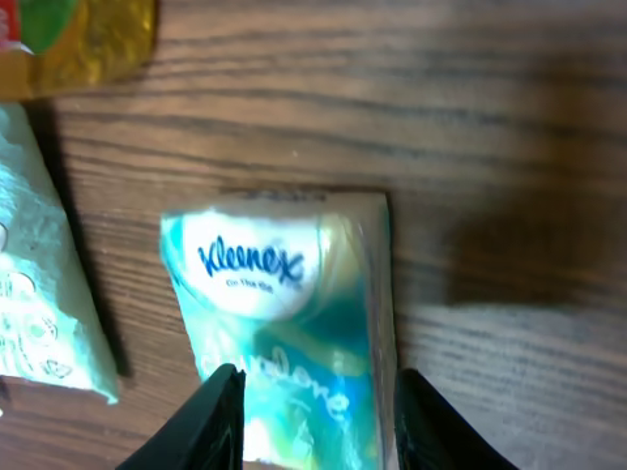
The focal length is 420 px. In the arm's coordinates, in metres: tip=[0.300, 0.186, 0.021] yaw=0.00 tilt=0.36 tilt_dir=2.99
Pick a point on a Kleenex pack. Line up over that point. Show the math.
Kleenex pack: at (289, 320)
Where the gripper would land: (331, 384)
Offset right in the image ≈ -0.010 m
Offset up in the image ≈ 0.015 m
Image right, in the arm's axes = (cos(yaw), sin(yaw)) = (cos(0.00), sin(0.00)) = (1.000, 0.000)
Image up, in the arm's axes = (-sin(yaw), cos(yaw)) = (0.000, 1.000)
Move = offset right × image right + offset up × image up = -0.010 × (1.000, 0.000) + 0.015 × (0.000, 1.000) = (-0.010, 0.015) m
Target = tip + move = (0.300, 0.186) + (-0.010, 0.015) = (0.290, 0.201) m
Length of the move = √((-0.010)² + 0.015²) = 0.018 m
Lined up before the move (within 0.02 m)? 0.018 < 0.02, so yes
